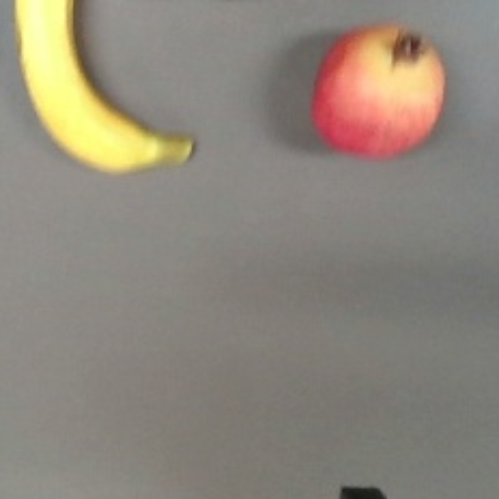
- With fingers that open to 9 cm, is the apple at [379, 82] too wide for the gripper to close around it? (yes/no)
- No.
- Imagine someone sliding the banana over to the apple. Right or left, in the image?
- Right.
